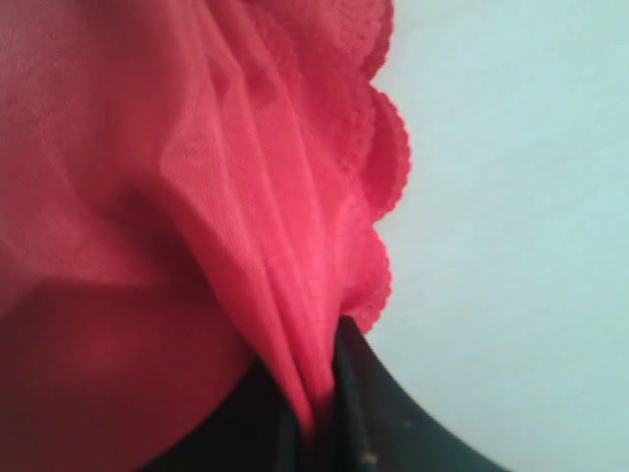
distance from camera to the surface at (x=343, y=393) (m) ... 0.080
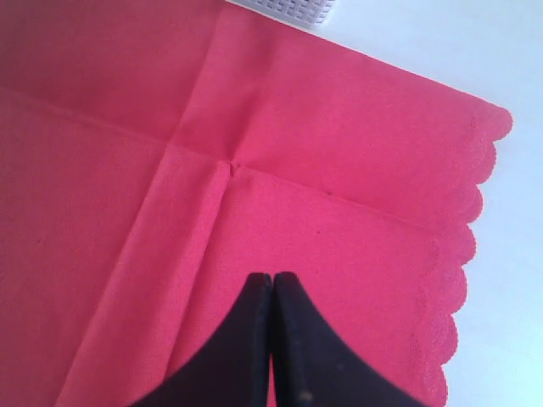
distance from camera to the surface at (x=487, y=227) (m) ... 0.335
